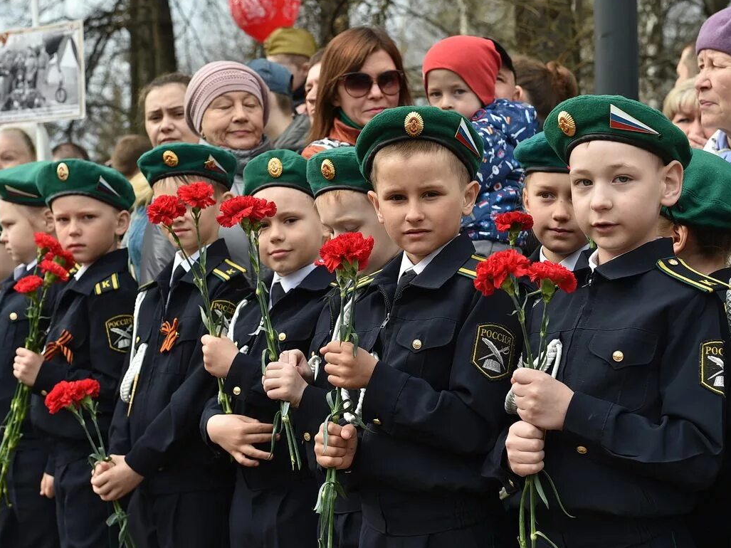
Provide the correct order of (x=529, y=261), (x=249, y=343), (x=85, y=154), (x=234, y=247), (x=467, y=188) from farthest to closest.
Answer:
(x=85, y=154) → (x=234, y=247) → (x=249, y=343) → (x=467, y=188) → (x=529, y=261)

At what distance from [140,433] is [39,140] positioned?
16.0ft

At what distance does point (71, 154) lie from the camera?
8831 mm

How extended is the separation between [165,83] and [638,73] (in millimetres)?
2769

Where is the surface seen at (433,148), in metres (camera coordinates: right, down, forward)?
(0.21, -0.39, 3.25)

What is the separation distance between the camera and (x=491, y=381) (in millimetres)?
3079

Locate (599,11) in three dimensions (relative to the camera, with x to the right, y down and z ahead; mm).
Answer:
(1017, -1139, 4594)

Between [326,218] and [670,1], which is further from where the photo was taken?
[670,1]

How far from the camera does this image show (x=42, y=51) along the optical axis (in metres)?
8.47

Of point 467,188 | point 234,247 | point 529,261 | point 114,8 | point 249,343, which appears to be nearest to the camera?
point 529,261

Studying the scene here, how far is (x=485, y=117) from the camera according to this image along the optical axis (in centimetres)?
436

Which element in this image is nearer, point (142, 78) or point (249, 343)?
point (249, 343)

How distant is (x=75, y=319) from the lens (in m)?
4.85

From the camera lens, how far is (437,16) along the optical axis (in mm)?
13518

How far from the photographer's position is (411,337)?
319cm

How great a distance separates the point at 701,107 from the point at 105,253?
2.80 m

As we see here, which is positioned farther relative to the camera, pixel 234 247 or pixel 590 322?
pixel 234 247

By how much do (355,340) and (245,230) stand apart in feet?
1.94

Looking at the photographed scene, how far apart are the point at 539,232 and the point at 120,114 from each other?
12383 millimetres

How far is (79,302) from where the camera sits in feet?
16.0

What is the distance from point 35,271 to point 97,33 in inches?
310

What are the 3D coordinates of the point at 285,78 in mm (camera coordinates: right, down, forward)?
(-479, -1175, 6388)

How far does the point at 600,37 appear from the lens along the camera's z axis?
4.62m
